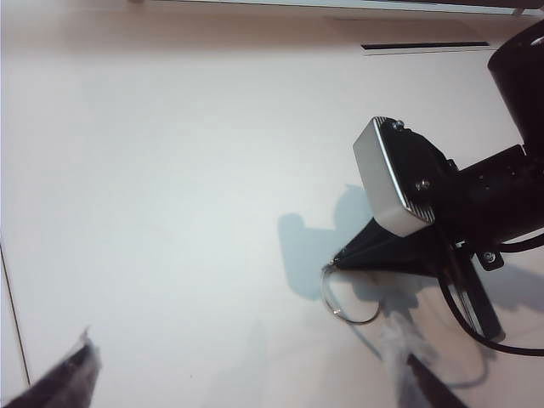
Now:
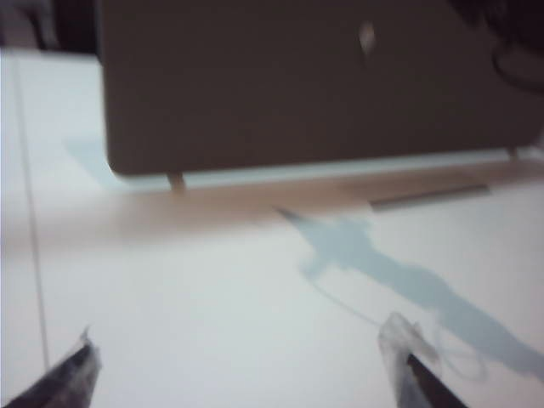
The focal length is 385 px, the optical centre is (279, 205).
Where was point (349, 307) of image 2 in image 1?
[331, 147]
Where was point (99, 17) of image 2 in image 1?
out of view
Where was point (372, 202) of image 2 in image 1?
[365, 46]
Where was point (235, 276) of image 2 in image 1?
[207, 107]
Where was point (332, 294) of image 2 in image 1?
[314, 134]
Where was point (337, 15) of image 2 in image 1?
out of view
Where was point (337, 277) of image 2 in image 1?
[321, 117]
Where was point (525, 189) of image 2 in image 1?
hidden
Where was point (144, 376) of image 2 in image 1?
[106, 198]
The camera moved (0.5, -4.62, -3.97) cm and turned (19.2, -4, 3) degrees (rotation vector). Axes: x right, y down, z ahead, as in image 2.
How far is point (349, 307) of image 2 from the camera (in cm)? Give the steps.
Match in image 1: (331, 147)
Lens distortion: small
Without the rotation = (331, 147) rotated by (-19.2, 4, -3) degrees = (360, 274)
Disparity in y = 274 - 307 = -33 px
Pixels from centre = 274 - 205 = 69 px
Depth = (focal length · move down - pixels from centre · move ahead) / disparity = (385 · (-4.62) - 69 · (-3.97)) / (-33) = (-1778.7 - (-273.93)) / (-33) = -1504.77 / (-33) = 45.6 cm
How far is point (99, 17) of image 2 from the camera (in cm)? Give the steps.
Match in image 1: out of view, so can't triangulate
Depth by eye ≈ 44.3 cm
